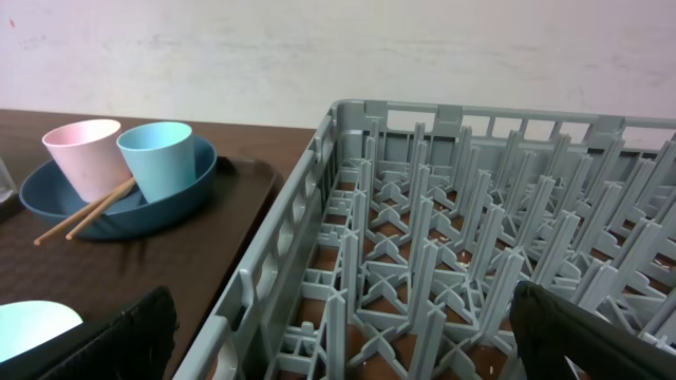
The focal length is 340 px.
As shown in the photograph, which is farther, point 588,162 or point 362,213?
point 588,162

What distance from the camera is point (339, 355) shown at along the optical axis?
0.206 m

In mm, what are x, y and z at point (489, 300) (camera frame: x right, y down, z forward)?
(110, 80, 243)

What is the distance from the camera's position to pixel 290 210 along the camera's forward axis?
266 mm

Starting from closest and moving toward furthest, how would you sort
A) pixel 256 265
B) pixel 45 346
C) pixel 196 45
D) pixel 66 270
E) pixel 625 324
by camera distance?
1. pixel 45 346
2. pixel 256 265
3. pixel 625 324
4. pixel 66 270
5. pixel 196 45

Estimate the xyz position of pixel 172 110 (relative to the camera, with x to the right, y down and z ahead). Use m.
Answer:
(-0.305, -0.147, 0.642)

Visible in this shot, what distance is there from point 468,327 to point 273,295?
145 millimetres

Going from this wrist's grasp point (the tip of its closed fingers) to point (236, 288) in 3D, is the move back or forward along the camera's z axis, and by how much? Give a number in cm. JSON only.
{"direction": "forward", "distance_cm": 9.1}

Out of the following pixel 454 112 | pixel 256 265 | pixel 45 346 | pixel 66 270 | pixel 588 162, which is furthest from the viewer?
pixel 454 112

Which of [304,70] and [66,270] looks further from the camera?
[304,70]

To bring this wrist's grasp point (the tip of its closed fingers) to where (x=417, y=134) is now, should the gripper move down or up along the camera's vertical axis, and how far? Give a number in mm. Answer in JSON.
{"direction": "up", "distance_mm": 102}

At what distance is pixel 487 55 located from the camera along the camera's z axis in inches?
20.31

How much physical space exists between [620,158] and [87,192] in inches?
24.51

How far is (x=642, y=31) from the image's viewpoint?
472 mm

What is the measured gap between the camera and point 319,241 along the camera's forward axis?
0.347 m

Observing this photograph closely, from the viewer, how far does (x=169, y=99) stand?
0.633 meters

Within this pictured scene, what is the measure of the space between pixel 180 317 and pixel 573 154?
1.461ft

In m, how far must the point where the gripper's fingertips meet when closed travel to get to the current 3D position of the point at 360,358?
0.165

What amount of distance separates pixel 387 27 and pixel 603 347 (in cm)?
53.3

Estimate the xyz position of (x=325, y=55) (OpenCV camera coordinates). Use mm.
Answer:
(-15, -215, 552)

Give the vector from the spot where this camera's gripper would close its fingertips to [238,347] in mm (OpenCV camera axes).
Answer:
(-51, 50, 86)

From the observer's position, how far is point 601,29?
18.81 inches

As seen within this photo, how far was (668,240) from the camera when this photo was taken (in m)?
0.340

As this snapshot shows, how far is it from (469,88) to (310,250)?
0.392m

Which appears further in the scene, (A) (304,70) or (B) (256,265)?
(A) (304,70)

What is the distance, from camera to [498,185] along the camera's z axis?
42.9 centimetres

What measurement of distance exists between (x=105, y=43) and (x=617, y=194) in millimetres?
761
